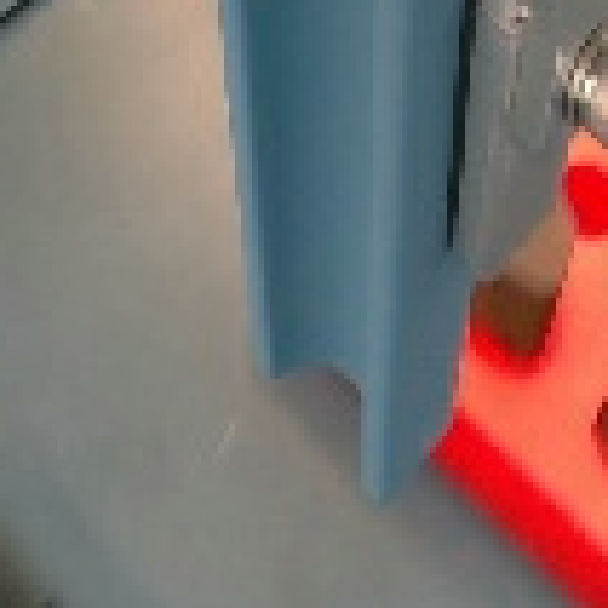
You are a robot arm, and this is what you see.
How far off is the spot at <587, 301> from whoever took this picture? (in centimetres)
40.9cm
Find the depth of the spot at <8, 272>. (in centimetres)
49.2cm
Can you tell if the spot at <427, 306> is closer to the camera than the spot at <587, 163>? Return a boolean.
true
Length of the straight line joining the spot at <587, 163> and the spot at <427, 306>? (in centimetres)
32.6cm
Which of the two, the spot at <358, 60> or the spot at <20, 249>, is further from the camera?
the spot at <20, 249>
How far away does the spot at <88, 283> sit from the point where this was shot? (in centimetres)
48.7cm
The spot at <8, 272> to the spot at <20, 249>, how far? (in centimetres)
1.2cm
